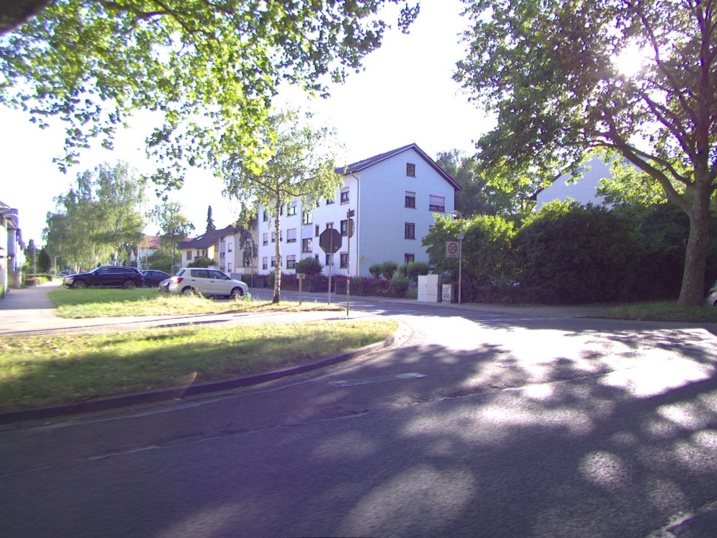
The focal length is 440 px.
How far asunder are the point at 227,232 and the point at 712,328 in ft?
188

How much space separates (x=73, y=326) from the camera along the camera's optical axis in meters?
9.84

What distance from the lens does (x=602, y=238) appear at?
2276cm

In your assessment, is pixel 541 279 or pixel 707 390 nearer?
pixel 707 390

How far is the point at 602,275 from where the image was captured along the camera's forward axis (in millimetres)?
25278

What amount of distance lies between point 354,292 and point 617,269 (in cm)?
1575

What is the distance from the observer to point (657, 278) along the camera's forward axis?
29.0 meters

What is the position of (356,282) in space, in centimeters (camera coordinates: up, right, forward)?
(-86, -14, 3002)

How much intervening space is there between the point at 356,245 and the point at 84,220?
3378 cm

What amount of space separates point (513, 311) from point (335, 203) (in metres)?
25.1

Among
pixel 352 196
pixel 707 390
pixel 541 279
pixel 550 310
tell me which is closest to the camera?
pixel 707 390

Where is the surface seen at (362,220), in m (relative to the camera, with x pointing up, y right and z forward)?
(4.06, 0.32, 38.85)

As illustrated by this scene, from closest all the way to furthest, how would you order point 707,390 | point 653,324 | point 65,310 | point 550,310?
1. point 707,390
2. point 65,310
3. point 653,324
4. point 550,310

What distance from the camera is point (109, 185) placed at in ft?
156

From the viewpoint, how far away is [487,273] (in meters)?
27.0

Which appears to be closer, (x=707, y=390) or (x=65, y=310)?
(x=707, y=390)

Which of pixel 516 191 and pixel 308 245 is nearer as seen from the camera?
pixel 308 245

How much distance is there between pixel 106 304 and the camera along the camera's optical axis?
14375mm

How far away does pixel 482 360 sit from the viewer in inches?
294

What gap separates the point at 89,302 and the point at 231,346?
400 inches

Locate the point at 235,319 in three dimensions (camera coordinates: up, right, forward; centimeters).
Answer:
(-131, -332, 1170)

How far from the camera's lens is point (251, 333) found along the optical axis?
28.8 ft

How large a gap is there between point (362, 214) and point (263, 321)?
93.5 feet
